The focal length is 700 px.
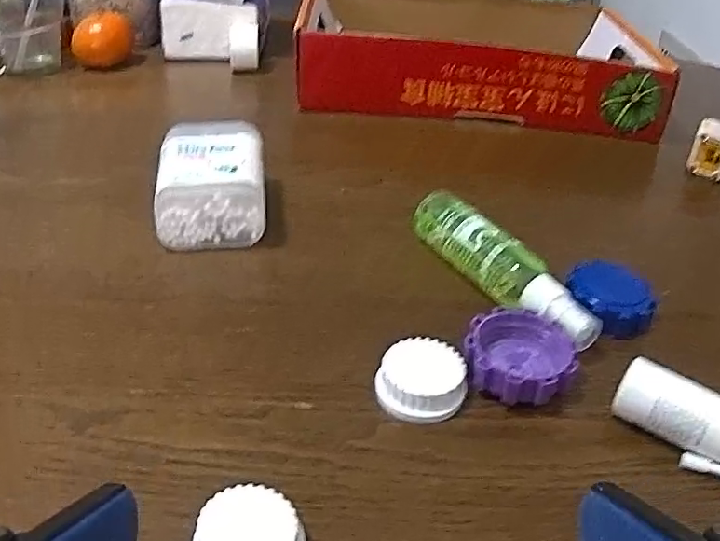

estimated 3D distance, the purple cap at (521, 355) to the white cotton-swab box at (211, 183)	0.194 meters
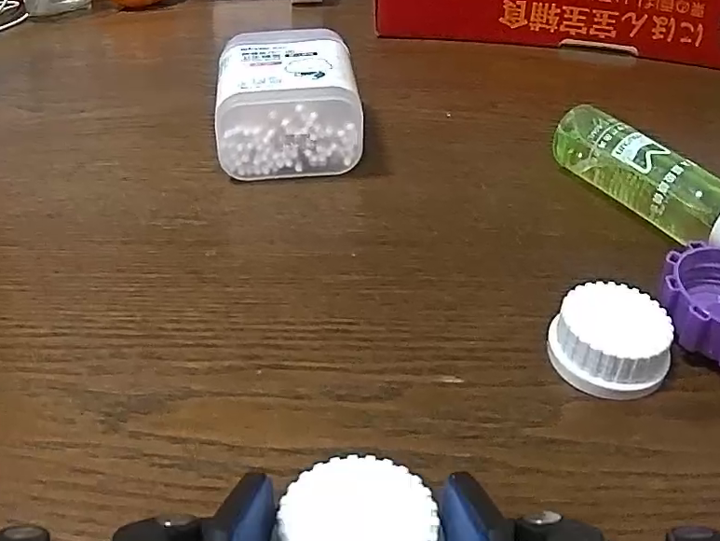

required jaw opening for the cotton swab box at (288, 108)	0.063 meters
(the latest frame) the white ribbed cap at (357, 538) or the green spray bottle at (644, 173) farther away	the green spray bottle
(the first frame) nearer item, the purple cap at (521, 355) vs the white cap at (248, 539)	the white cap
